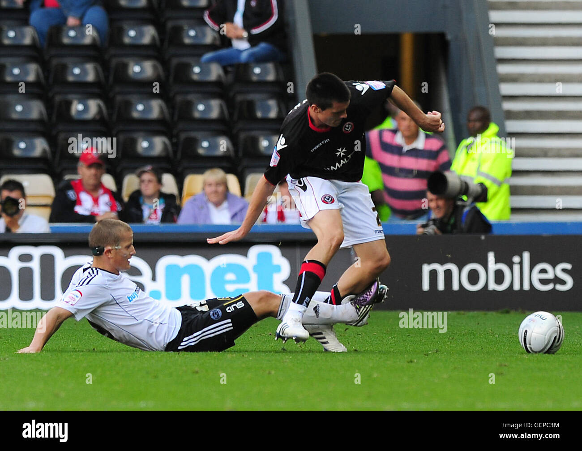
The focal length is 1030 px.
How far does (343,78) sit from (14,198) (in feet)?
24.4

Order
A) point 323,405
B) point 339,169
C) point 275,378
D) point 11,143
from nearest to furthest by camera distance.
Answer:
point 323,405
point 275,378
point 339,169
point 11,143

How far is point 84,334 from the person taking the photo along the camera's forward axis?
817 centimetres

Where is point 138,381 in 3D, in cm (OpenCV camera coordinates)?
(-75, 77, 504)

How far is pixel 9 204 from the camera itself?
10.4m

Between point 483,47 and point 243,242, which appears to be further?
point 483,47

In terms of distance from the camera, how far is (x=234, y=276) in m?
10.3

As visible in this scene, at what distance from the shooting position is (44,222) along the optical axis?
10.5 meters

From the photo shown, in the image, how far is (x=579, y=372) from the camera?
5.52 meters

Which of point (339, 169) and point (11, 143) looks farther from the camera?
point (11, 143)

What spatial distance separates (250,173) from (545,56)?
4.91 meters

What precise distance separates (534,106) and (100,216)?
260 inches

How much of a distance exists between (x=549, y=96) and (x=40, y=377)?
10644 millimetres

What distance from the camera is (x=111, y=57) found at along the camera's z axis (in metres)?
13.9

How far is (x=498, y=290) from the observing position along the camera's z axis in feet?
34.7

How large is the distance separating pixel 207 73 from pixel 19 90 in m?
2.49

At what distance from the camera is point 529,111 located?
46.5 feet

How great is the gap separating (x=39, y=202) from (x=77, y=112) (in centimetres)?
198

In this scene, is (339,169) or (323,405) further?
(339,169)

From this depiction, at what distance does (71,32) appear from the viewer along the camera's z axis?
13.8 m

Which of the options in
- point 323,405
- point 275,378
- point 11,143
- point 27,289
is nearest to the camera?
point 323,405

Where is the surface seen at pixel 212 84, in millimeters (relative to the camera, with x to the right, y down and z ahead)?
(-1045, -1886, 13719)
